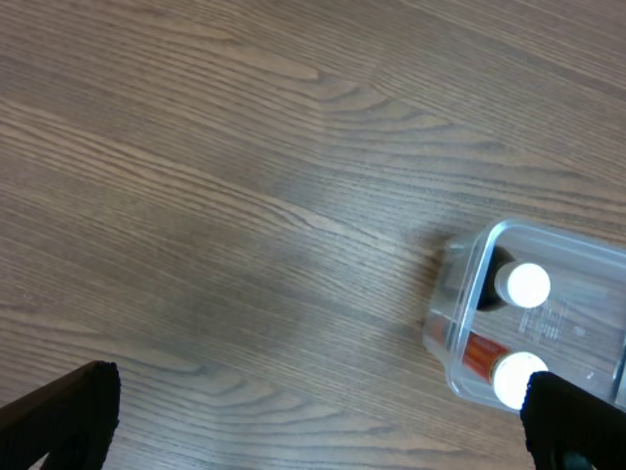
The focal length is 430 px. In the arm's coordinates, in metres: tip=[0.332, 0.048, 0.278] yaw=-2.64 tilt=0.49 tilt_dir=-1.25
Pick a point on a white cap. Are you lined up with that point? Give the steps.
White cap: pixel (522, 280)
Going straight down, the gripper lands at: (287, 280)
Offset right in the image: about 0.159 m
Offset up in the image: about 0.010 m
Image right, in the arm's axes = (cos(yaw), sin(yaw)) = (cos(-2.64), sin(-2.64)) = (-0.877, -0.481)
Image up, in the arm's axes = (-sin(yaw), cos(yaw)) = (0.481, -0.877)
Move = offset right * image right + offset up * image up = 0.159 * (-0.877, -0.481) + 0.010 * (0.481, -0.877) = (-0.135, -0.085) m
Goal = tip + move = (0.332, 0.048) + (-0.135, -0.085) = (0.197, -0.037) m
Length of the move = sqrt((-0.135)^2 + (-0.085)^2) = 0.160 m
Lined up (within 0.02 m)? 0.160 >= 0.02, so no
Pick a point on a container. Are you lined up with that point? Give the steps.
Container: pixel (574, 330)
Going straight down, the gripper lands at: (287, 280)
Offset right in the image: about 0.274 m
Offset up in the image: about -0.048 m
Image right, in the arm's axes = (cos(yaw), sin(yaw)) = (cos(-2.64), sin(-2.64)) = (-0.877, -0.481)
Image up, in the arm's axes = (-sin(yaw), cos(yaw)) = (0.481, -0.877)
Move = offset right * image right + offset up * image up = 0.274 * (-0.877, -0.481) + (-0.048) * (0.481, -0.877) = (-0.263, -0.090) m
Goal = tip + move = (0.332, 0.048) + (-0.263, -0.090) = (0.069, -0.042) m
Length of the move = sqrt((-0.263)^2 + (-0.090)^2) = 0.278 m
Lined up (within 0.02 m)? 0.278 >= 0.02, so no
